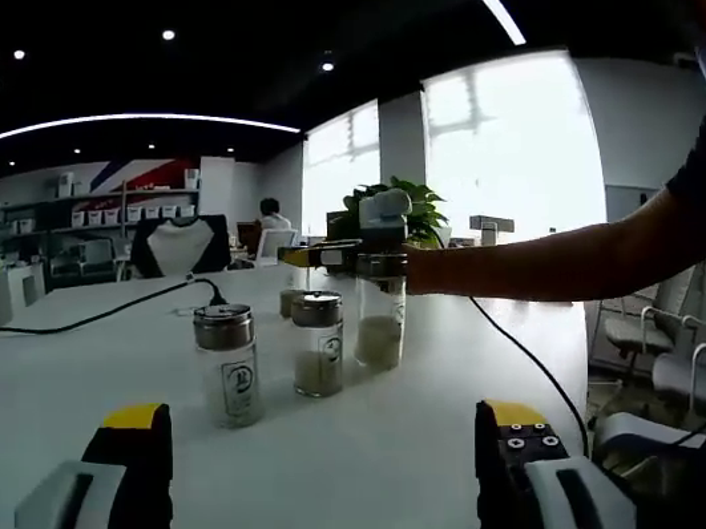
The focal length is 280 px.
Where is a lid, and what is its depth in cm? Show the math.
Position in the image: (318, 309)
Edges: (291, 309), (341, 309)
Size in pixels = 341 − 291 = 50 px
True size ≈ 4.1 cm
Distance = focal length × true size ÷ size in pixels = 280 × 4.1 ÷ 50 = 23.0 cm
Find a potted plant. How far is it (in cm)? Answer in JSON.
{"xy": [424, 218], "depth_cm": 90.5}
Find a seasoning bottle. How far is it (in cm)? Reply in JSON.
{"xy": [224, 328], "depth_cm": 17.4}
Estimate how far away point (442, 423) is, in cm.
18.6
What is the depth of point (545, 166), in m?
1.568
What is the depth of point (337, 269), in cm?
40.5
